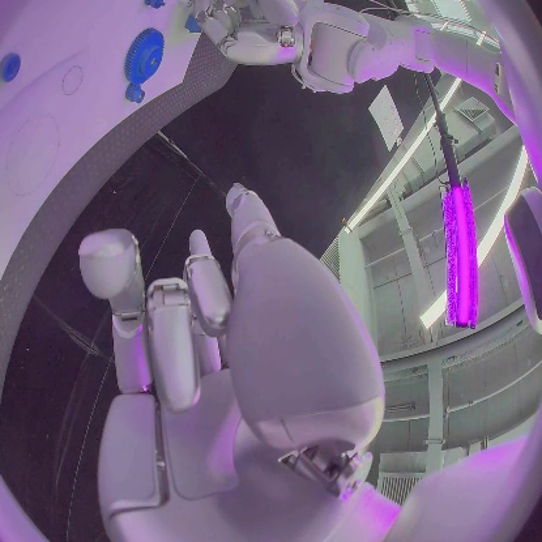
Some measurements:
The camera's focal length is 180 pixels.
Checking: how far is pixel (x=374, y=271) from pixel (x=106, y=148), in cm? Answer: I get 330.8 cm.
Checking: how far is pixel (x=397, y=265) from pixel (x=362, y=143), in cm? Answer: I get 228.4 cm.
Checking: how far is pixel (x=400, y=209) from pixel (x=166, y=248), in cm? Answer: I get 293.4 cm.
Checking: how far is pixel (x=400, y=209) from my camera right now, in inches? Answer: Roughly 87.1 in from the viewpoint.
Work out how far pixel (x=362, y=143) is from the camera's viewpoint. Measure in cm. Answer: Roughly 92.5 cm.
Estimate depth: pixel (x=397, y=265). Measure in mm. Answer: I'd estimate 2531 mm.
